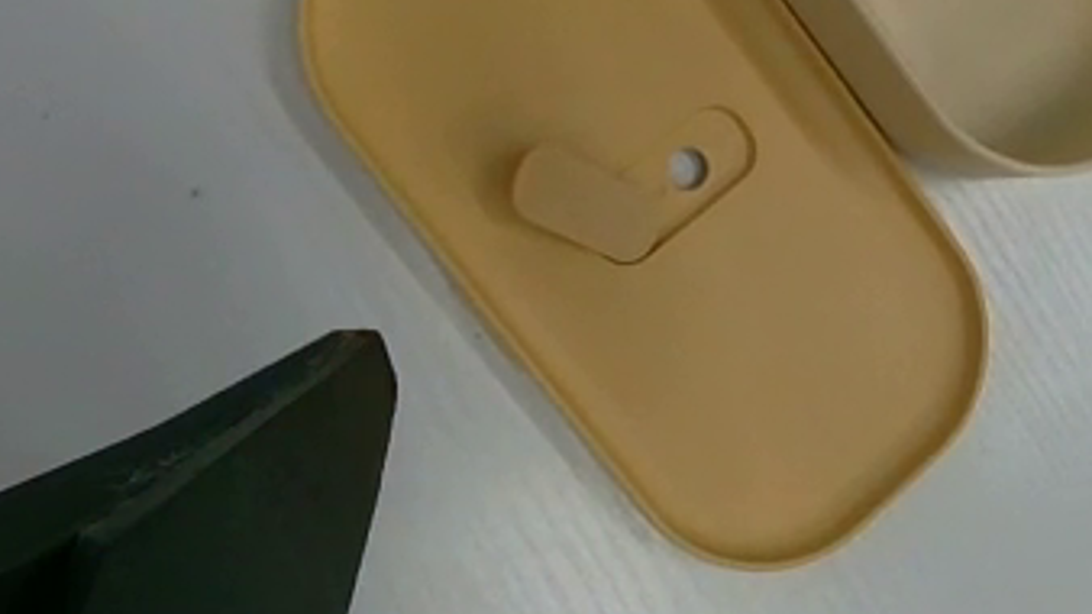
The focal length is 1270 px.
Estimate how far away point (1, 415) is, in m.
0.261
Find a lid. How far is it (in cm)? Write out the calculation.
Pixel: (657, 360)
Edge pixels: (480, 313), (818, 53)
Size in pixels = sqrt((818 - 480)^2 + (313 - 53)^2) = 426 px
Actual size ≈ 10.2 cm
Depth = focal length * actual size / size in pixels = 1270 * 10.2 / 426 = 30.4 cm
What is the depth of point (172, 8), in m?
0.274
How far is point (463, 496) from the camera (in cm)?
28.8
